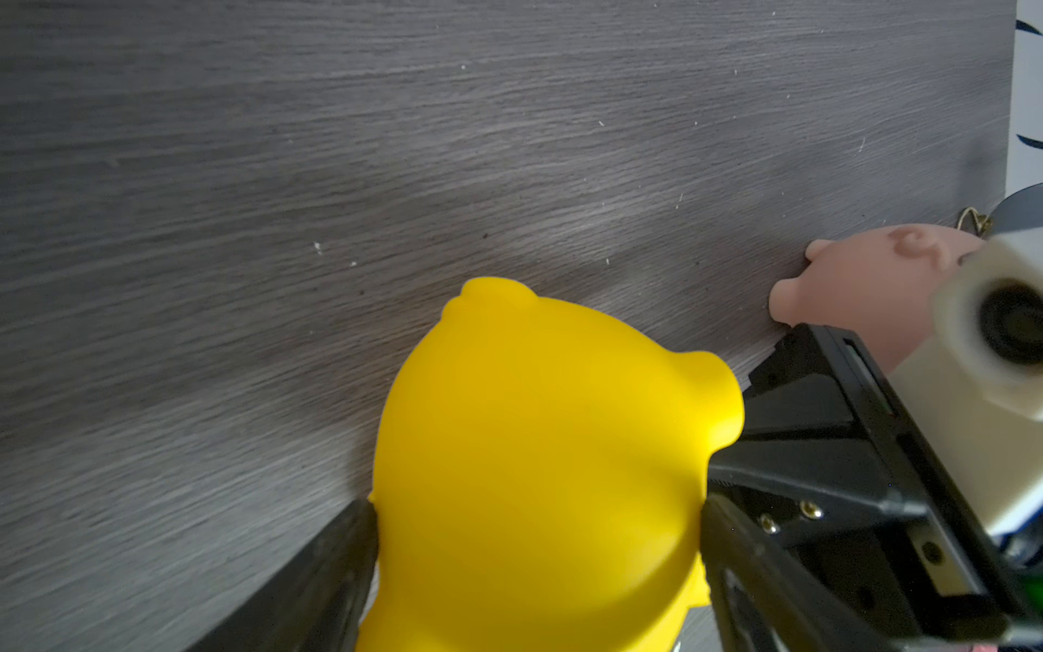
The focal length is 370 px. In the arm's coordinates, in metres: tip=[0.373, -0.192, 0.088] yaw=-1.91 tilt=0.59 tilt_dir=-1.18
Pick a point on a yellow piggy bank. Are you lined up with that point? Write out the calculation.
Yellow piggy bank: at (552, 428)
Spot straight below the gripper: (531, 520)
Error right in the image ≈ 0.001 m
Error up in the image ≈ 0.026 m
Image right, in the arm's axes = (cos(yaw), sin(yaw)) = (cos(-1.91), sin(-1.91)) = (-0.333, -0.943)
Image up, in the arm's axes = (-sin(yaw), cos(yaw)) = (0.943, -0.333)
Move = error right × image right + error up × image up = 0.001 × (-0.333, -0.943) + 0.026 × (0.943, -0.333) = (0.024, -0.010) m
Goal = tip + move = (0.373, -0.192) + (0.024, -0.010) = (0.397, -0.202) m
Distance to move = √(0.024² + (-0.010)²) = 0.026 m
Lined up (within 0.02 m)? 0.026 ≥ 0.02, so no
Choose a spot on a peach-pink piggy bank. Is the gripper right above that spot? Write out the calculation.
Peach-pink piggy bank: at (871, 279)
Spot straight below the gripper: (531, 520)
Error right in the image ≈ 0.215 m
Error up in the image ≈ 0.058 m
Image right, in the arm's axes = (cos(yaw), sin(yaw)) = (cos(-1.91), sin(-1.91)) = (-0.333, -0.943)
Image up, in the arm's axes = (-sin(yaw), cos(yaw)) = (0.943, -0.333)
Move = error right × image right + error up × image up = 0.215 × (-0.333, -0.943) + 0.058 × (0.943, -0.333) = (-0.017, -0.222) m
Goal = tip + move = (0.373, -0.192) + (-0.017, -0.222) = (0.356, -0.414) m
Distance to move = √((-0.017)² + (-0.222)²) = 0.223 m
Lined up (within 0.02 m)? 0.223 ≥ 0.02, so no
